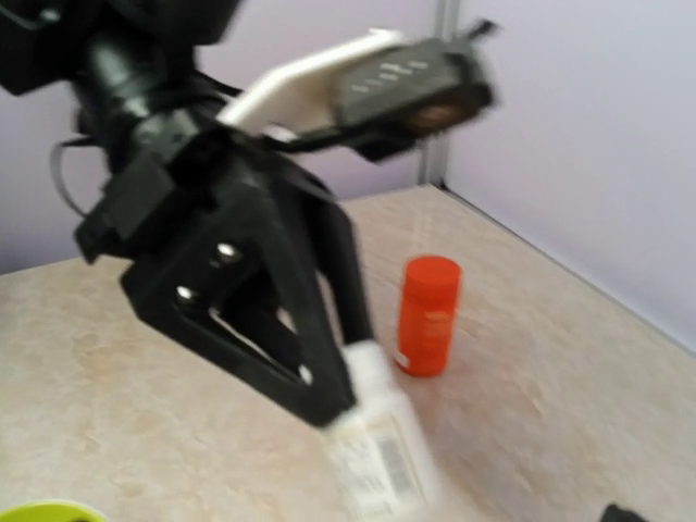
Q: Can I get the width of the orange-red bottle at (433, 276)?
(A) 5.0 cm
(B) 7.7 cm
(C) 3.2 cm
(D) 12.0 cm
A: A
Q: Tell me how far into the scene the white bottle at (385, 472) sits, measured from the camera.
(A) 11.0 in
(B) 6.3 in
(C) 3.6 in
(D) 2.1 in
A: B
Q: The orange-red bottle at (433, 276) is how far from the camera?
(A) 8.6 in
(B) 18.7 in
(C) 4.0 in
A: B
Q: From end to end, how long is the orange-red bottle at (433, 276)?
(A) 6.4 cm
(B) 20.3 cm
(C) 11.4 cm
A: C
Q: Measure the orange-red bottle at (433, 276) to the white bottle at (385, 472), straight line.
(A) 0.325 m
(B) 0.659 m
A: A
